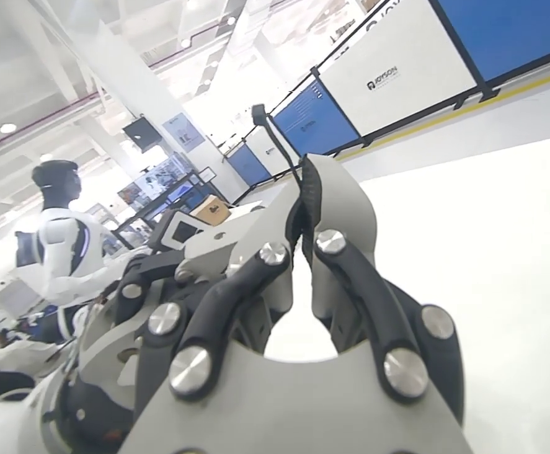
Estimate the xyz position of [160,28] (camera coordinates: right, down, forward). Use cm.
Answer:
(-176.6, -309.8, 413.5)

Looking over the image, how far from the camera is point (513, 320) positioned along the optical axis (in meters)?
0.224

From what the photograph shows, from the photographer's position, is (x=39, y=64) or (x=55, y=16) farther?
(x=39, y=64)

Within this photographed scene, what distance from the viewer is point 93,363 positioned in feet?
0.538

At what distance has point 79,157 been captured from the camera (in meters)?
5.102

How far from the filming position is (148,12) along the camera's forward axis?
12.296 ft

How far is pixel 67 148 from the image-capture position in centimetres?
505.1

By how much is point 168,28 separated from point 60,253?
14.711ft

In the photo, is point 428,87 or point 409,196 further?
point 428,87

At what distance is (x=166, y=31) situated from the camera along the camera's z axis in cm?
423.5

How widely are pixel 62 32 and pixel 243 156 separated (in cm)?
254.7

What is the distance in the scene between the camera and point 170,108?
3.546 meters

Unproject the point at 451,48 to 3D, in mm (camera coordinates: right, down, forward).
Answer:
(1392, -1408, 1762)

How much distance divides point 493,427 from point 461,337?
0.223ft

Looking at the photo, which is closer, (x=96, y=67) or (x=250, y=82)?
(x=96, y=67)

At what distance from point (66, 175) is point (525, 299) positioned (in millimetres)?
1646

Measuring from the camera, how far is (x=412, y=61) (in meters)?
2.029
